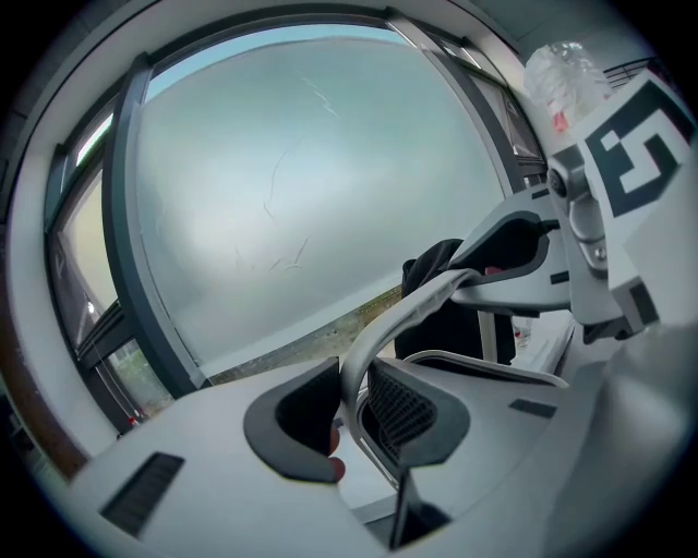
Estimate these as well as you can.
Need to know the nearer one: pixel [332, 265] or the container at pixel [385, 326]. container at pixel [385, 326]
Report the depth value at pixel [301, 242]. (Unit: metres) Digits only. 0.45
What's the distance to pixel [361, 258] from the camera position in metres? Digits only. 0.50
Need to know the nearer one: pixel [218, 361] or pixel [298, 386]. pixel [298, 386]
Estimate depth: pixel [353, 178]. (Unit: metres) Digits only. 0.47
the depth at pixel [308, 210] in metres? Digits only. 0.45
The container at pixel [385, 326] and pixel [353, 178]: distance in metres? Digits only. 0.50
